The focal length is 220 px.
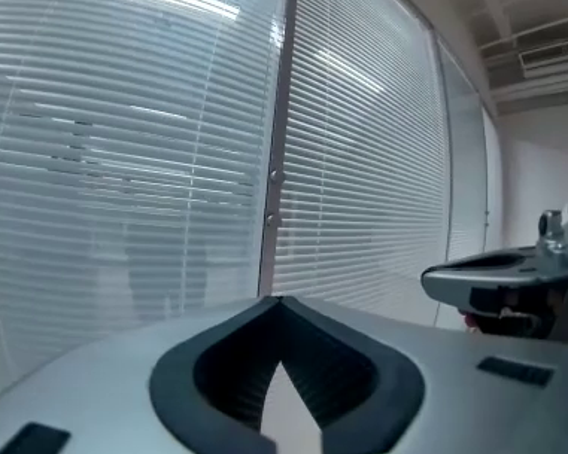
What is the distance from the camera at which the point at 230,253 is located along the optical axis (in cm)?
47.1

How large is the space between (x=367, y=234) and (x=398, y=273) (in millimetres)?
275

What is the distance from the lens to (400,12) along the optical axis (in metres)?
0.754

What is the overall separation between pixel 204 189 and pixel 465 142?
1.692 meters

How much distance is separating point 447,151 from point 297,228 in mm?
1079

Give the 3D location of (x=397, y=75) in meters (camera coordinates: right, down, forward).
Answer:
(0.469, -0.602, 0.732)

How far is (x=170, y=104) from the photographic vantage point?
0.366 meters

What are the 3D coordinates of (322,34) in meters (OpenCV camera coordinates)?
(0.121, -0.563, 0.517)

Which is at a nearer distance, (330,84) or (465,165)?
(330,84)

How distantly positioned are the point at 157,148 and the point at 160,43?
0.739 feet

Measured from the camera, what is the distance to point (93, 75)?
278 millimetres

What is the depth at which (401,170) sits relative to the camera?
0.771 m

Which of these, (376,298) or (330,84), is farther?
(376,298)

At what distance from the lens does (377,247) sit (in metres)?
0.729

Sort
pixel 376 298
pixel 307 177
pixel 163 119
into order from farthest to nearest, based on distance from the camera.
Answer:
pixel 376 298
pixel 307 177
pixel 163 119

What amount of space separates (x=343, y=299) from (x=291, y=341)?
23.98 inches

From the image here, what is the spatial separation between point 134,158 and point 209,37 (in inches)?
12.29

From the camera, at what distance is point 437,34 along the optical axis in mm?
1006

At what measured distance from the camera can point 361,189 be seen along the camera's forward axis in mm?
655

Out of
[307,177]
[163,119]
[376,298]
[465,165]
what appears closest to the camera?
[163,119]

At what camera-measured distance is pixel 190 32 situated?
0.351 meters

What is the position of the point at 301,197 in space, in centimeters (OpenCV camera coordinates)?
(4.3, -7.1, 53.7)

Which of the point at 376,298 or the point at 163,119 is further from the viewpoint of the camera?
the point at 376,298
